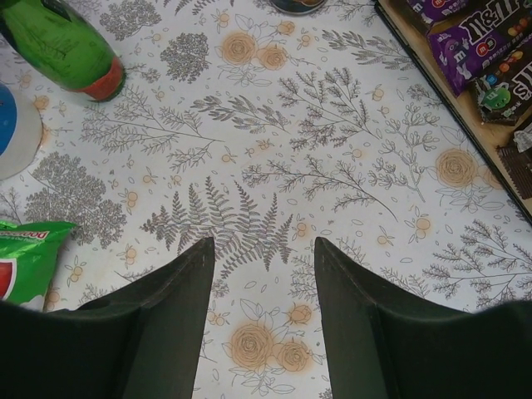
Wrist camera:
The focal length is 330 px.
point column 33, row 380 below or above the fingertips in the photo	below
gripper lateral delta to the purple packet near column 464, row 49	right 0.18 m
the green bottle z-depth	0.27 m
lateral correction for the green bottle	left
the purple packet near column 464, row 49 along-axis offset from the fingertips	0.22 m
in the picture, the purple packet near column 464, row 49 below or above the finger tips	above
